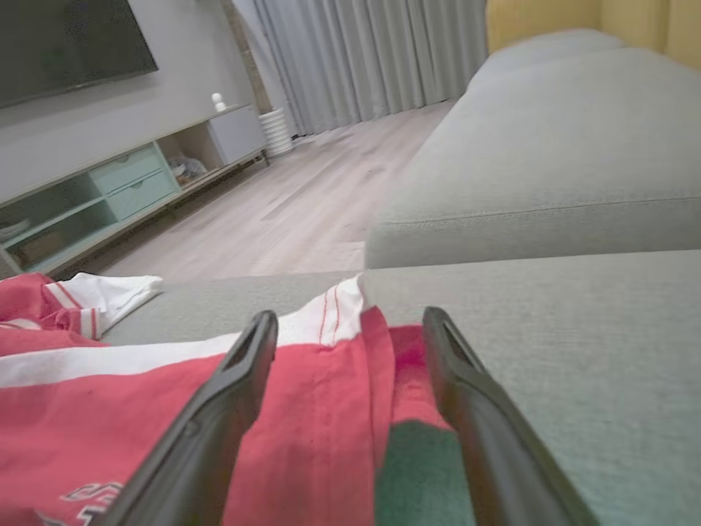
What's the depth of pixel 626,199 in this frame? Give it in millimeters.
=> approx. 393 millimeters
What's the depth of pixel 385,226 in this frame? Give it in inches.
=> approx. 20.7 inches
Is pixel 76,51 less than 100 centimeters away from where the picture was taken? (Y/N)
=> N
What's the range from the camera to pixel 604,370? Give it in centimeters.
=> approx. 16.3 centimeters
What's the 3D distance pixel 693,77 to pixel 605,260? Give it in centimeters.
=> approx. 66.1 centimeters
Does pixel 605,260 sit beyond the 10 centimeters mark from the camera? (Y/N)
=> Y
